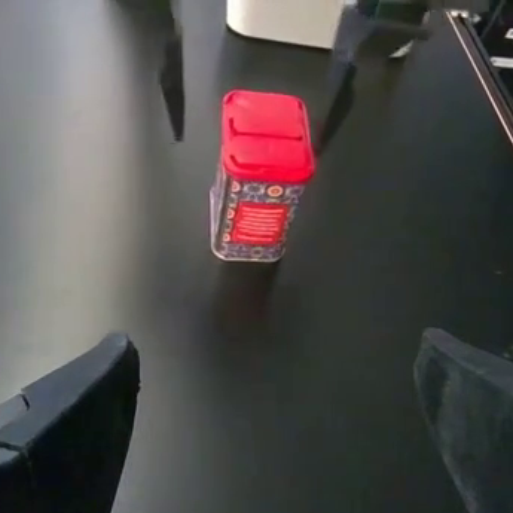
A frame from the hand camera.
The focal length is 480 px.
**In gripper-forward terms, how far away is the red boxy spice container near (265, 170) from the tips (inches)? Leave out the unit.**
5.9

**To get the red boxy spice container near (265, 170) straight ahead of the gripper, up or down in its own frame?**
up

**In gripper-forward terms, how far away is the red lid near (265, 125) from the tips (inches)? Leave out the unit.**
6.7

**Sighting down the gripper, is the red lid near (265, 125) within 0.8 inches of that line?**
No.

